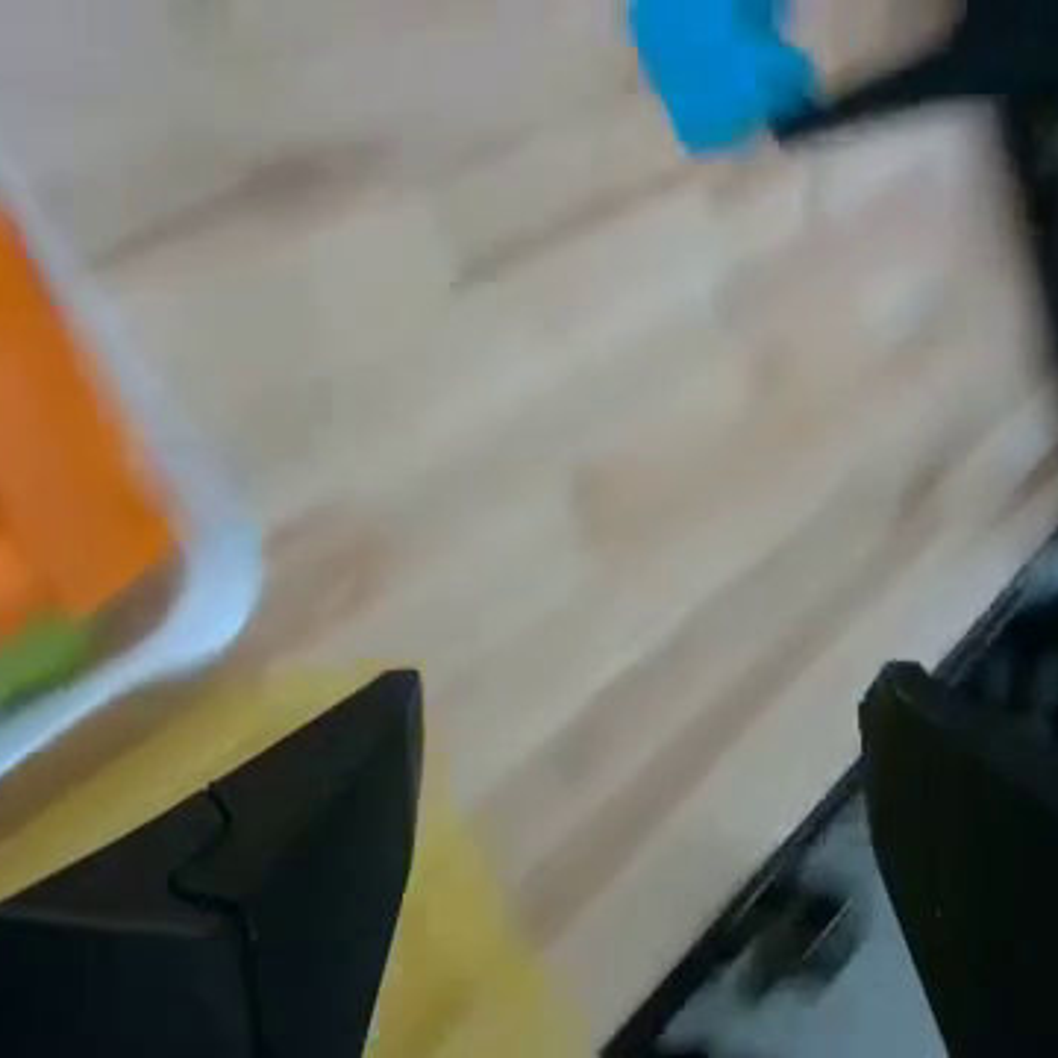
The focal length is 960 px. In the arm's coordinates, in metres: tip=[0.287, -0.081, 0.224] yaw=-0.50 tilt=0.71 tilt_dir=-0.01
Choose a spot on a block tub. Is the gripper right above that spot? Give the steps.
Block tub: at (207, 574)
Where the gripper would land: (181, 588)
Offset right in the image ≈ 0.005 m
Offset up in the image ≈ 0.004 m
Image right, in the arm's axes = (cos(yaw), sin(yaw)) = (cos(-0.50), sin(-0.50)) = (0.878, -0.479)
Image up, in the arm's axes = (-sin(yaw), cos(yaw)) = (0.479, 0.878)
Move = offset right · image right + offset up · image up = 0.005 · (0.878, -0.479) + 0.004 · (0.479, 0.878) = (0.006, 0.001) m
Target = tip + move = (0.287, -0.081) + (0.006, 0.001) = (0.293, -0.080) m
Length of the move = √(0.006² + 0.001²) = 0.006 m
Lined up (within 0.02 m)? 0.006 < 0.02, so yes
